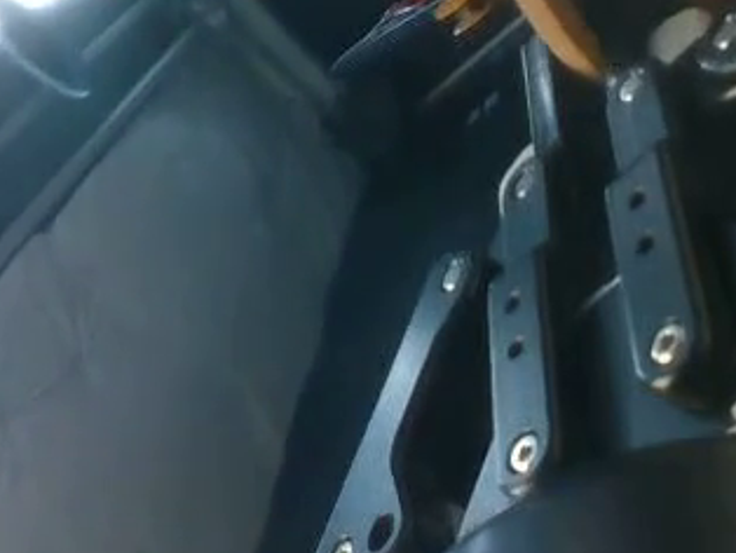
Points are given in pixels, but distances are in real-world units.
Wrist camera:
line length the point at (24, 350) to the point at (359, 277) - 1.31 m
the point at (221, 41)–the point at (160, 479) distance - 1.94 m
the point at (221, 41) depth - 4.62 m
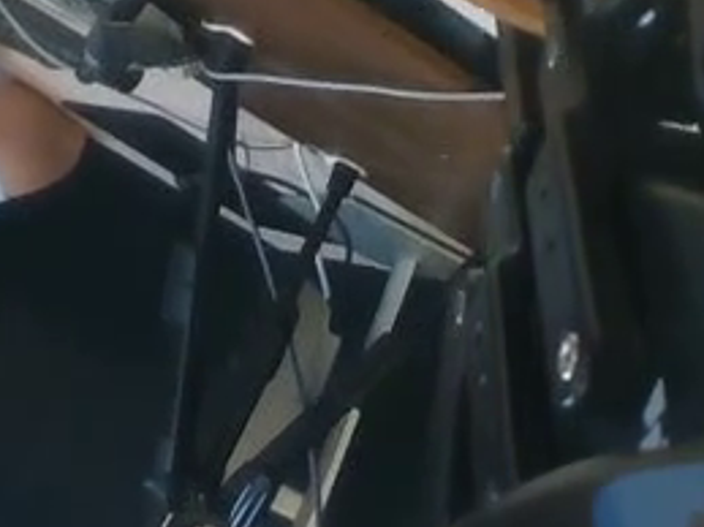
line length the point at (384, 313) to the point at (74, 240) - 1.60 m
the point at (55, 153)–the point at (403, 69) distance - 0.91 m
the point at (417, 14) depth - 1.03 m
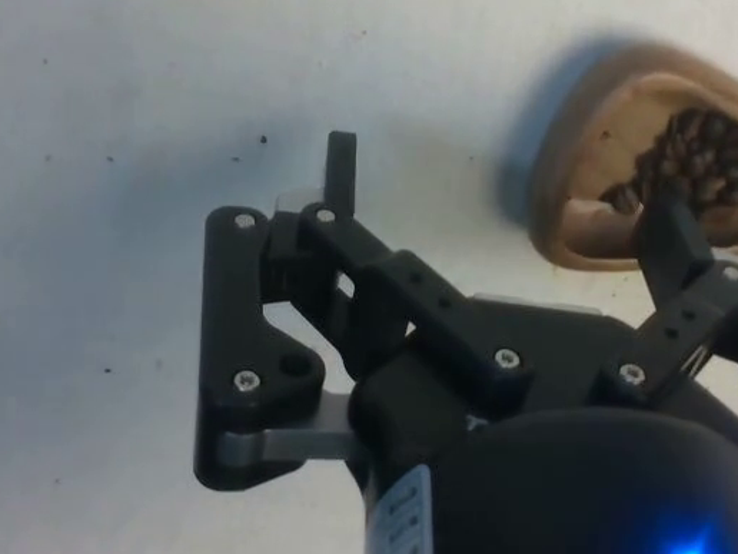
line length the point at (402, 72) to the point at (20, 73) - 0.11 m
the point at (353, 550)–the point at (251, 120) distance - 0.23 m
the point at (635, 22) depth - 0.27 m
